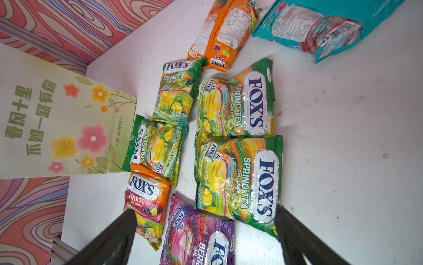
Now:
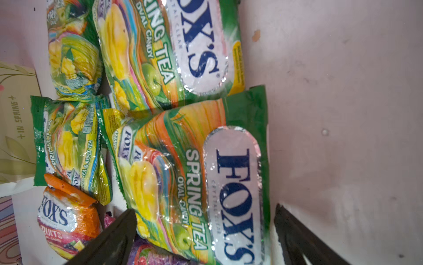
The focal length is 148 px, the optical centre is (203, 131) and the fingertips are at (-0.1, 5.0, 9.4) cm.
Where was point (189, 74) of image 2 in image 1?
[249, 125]
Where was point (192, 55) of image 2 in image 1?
[252, 118]
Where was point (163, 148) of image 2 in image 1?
[232, 155]
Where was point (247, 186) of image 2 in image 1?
[272, 176]
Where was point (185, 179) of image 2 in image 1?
[242, 170]
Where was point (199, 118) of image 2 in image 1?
[253, 144]
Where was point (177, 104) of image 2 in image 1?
[239, 136]
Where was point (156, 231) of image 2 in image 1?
[218, 199]
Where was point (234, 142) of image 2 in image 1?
[268, 156]
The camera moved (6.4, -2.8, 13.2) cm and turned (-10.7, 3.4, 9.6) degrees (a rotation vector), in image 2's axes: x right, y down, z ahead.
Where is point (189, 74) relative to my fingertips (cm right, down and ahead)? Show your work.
In image 1: (249, 125)
Lens distortion: small
Corrected for the turn = (249, 125) rotated by (10.7, -3.4, -9.6) degrees = (237, 90)
Disparity in x = 237 - 189 = 48 px
Pixels from centre = 237 - 203 = 34 px
Depth = (focal length * move right - pixels from centre * move ahead) / disparity = (148 * 6.4 - 34 * 13.2) / 48 = (947.2 - 448.8) / 48 = 498.4 / 48 = 10.4 cm
Right of the camera: about -0.9 cm
Down from the camera: about -3.8 cm
From the fingertips = (right, down, depth) - fingertips = (-0.9, -3.8, 10.4) - (-0.1, 5.0, 9.4) = (-0.8, -8.8, 1.0) cm
Is that point where the fingertips would close? no
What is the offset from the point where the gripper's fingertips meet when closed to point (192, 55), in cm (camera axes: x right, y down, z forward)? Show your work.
In image 1: (252, 118)
Lens distortion: small
Corrected for the turn = (252, 118) rotated by (10.7, -3.4, -9.6) degrees = (239, 82)
Disparity in x = 239 - 192 = 47 px
Pixels from centre = 239 - 203 = 36 px
Depth = (focal length * move right - pixels from centre * move ahead) / disparity = (148 * 6.4 - 36 * 13.2) / 47 = (947.2 - 475.2) / 47 = 472 / 47 = 10.0 cm
Right of the camera: about -0.7 cm
Down from the camera: about -4.8 cm
From the fingertips = (right, down, depth) - fingertips = (-0.7, -4.8, 10.0) - (-0.1, 5.0, 9.4) = (-0.6, -9.8, 0.6) cm
Is that point where the fingertips would close? no
